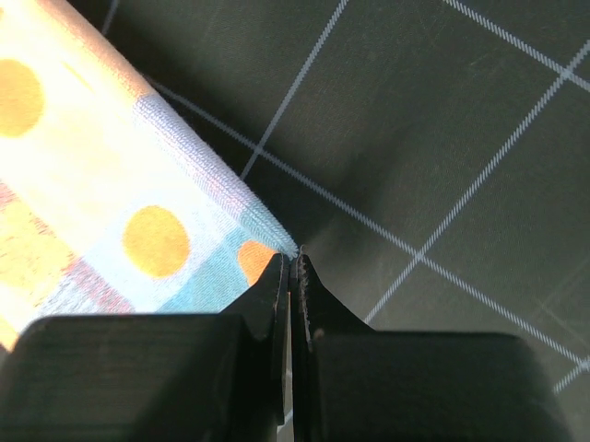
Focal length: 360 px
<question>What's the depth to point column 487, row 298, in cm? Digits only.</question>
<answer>19</answer>
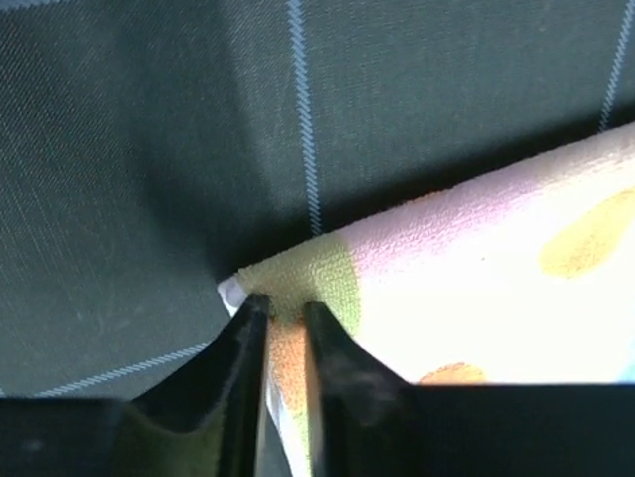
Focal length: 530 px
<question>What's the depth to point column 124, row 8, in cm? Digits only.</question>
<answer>11</answer>
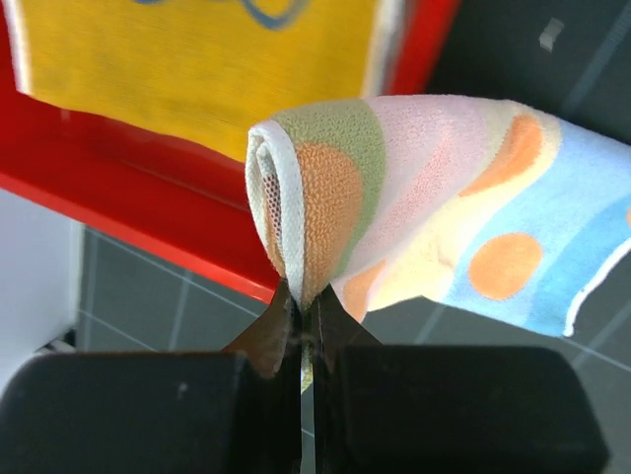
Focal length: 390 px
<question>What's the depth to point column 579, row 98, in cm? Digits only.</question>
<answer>22</answer>
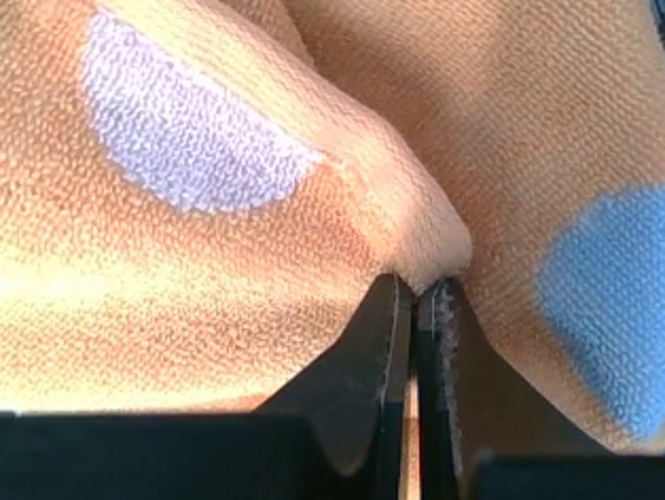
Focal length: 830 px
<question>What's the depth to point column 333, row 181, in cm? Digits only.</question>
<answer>14</answer>
